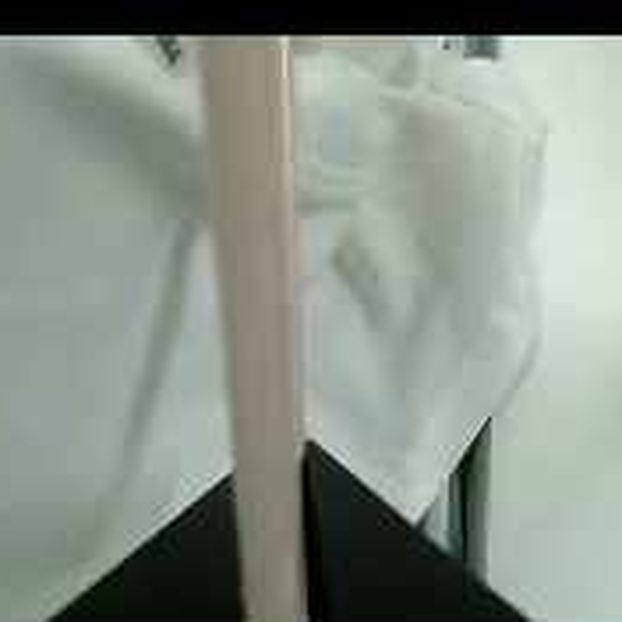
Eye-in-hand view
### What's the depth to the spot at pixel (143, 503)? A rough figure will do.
It's about 27 centimeters away.

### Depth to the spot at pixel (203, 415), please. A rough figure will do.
It's about 28 centimeters away.

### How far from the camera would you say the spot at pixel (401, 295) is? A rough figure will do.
The depth is 30 centimeters.

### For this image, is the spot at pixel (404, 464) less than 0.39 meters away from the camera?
Yes

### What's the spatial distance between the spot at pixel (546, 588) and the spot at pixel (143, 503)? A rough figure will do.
Approximately 14 centimeters.

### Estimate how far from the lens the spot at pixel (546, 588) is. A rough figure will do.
Around 30 centimeters.

